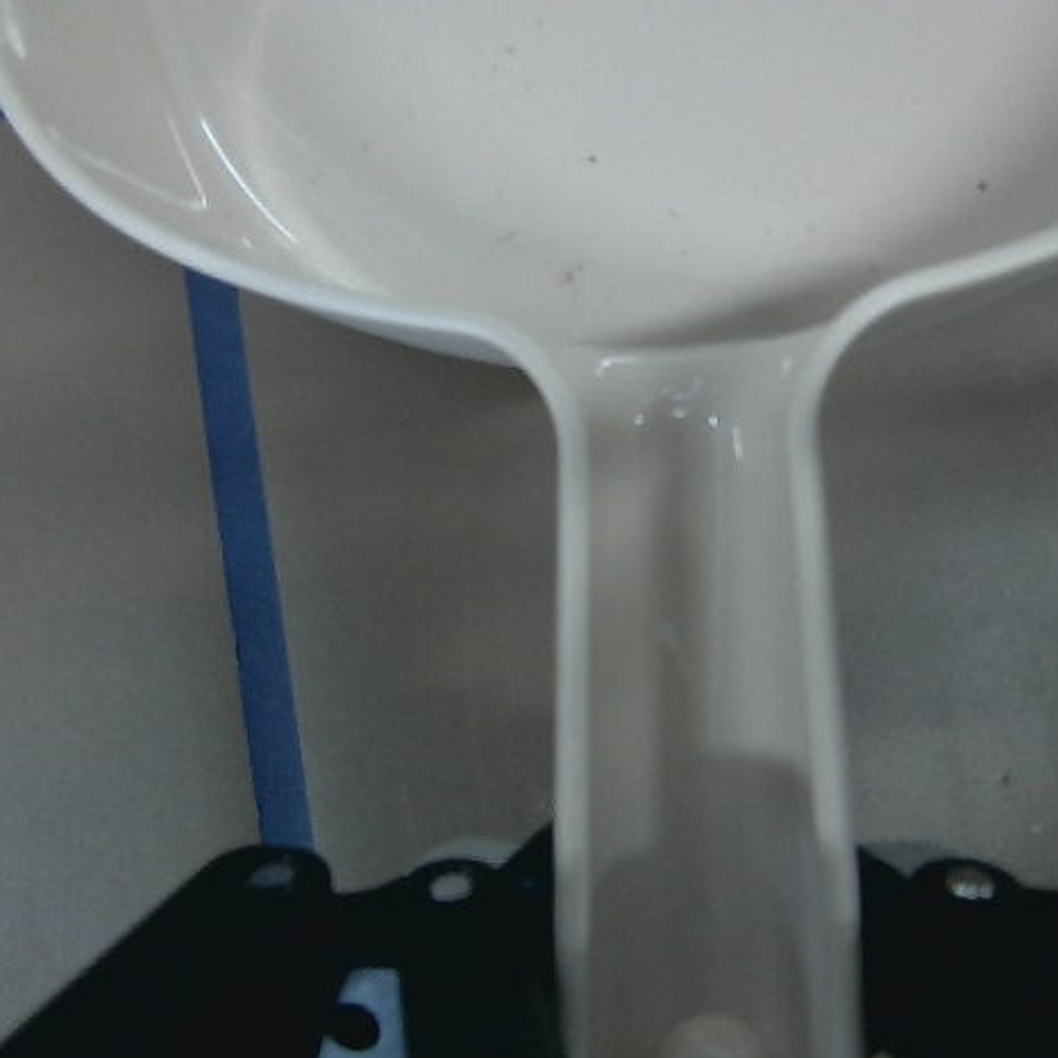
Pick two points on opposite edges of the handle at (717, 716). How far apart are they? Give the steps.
True size ≈ 3.5 cm
Edges: (559, 721), (838, 713)
Apparent size = √((838 - 559)² + (721 - 713)²) = 279 px
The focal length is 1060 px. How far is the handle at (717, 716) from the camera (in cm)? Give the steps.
Distance = focal length · true size / apparent size = 1060 · 3.5 / 279 = 13.3 cm
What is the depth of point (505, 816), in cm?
19.9
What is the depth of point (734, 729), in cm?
13.4
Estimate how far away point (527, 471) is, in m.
0.20
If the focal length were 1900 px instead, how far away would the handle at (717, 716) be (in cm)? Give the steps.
Distance = focal length · true size / apparent size = 1900 · 3.5 / 279 = 23.8 cm
